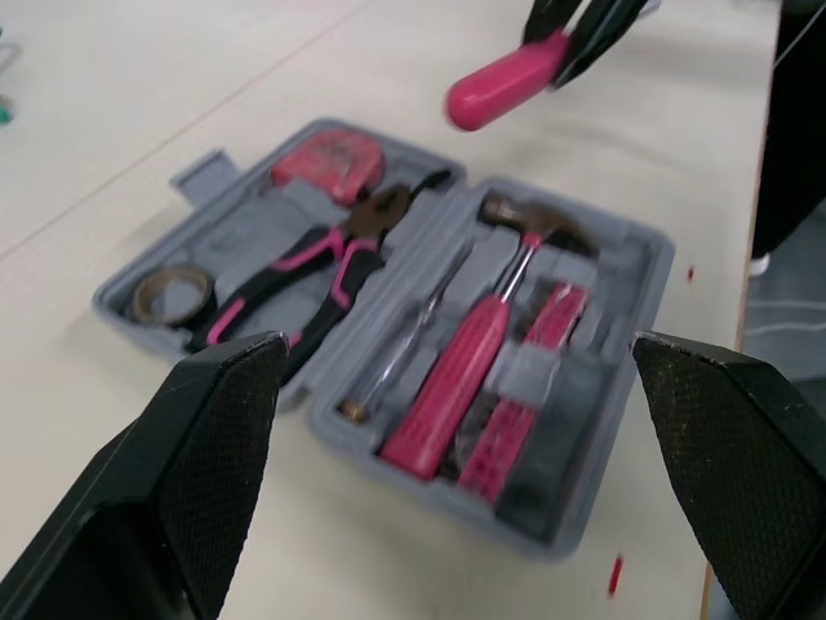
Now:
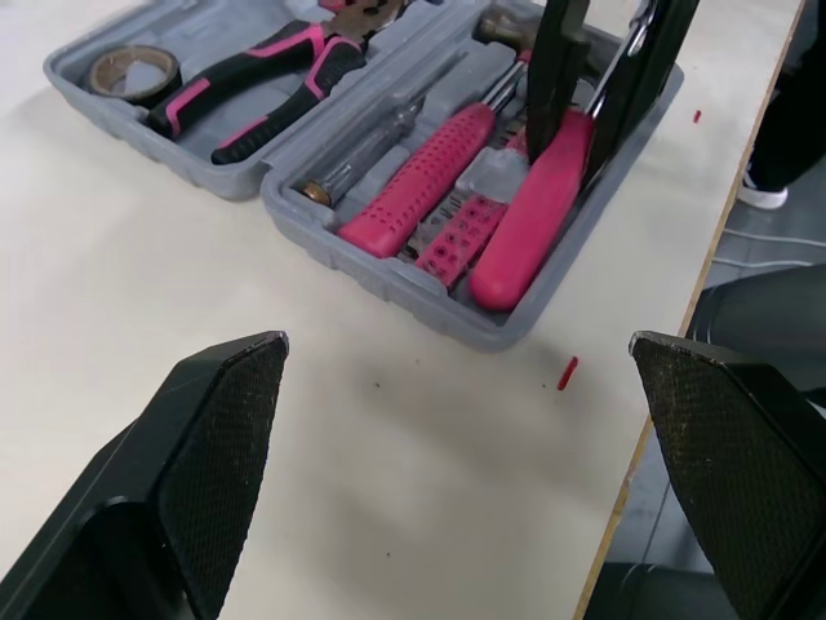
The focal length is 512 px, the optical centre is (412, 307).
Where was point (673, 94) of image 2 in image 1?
[668, 269]
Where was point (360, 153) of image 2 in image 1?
[390, 360]
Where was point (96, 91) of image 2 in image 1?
[139, 318]
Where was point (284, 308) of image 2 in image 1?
[336, 535]
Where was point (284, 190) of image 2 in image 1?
[327, 416]
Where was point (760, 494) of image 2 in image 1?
on the gripper
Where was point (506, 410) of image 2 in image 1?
out of view
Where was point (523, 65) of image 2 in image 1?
[528, 247]
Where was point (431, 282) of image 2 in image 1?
[478, 503]
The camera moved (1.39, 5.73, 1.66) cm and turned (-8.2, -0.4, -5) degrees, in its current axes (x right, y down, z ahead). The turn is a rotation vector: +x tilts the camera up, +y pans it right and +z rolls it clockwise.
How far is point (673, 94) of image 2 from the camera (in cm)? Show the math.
Match in image 1: (668, 269)
Lens distortion: small
Without the rotation = (668, 269) rotated by (8.2, 0.4, 5) degrees = (683, 217)
Disparity in y = 217 - 94 = 123 px
Pixels from centre = 217 - 307 = -90 px
Depth = (focal length * move down - pixels from centre * move ahead) / disparity = (512 * 5.73 - (-90) * 1.66) / 123 = (2933.76 - (-149.4)) / 123 = 3083.16 / 123 = 25.1 cm
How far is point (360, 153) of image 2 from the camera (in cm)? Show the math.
Match in image 1: (390, 360)
Lens distortion: small
Without the rotation = (390, 360) rotated by (8.2, 0.4, 5) degrees = (392, 285)
Disparity in y = 285 - 153 = 132 px
Pixels from centre = 285 - 307 = -22 px
Depth = (focal length * move down - pixels from centre * move ahead) / disparity = (512 * 5.73 - (-22) * 1.66) / 132 = (2933.76 - (-36.52)) / 132 = 2970.28 / 132 = 22.5 cm
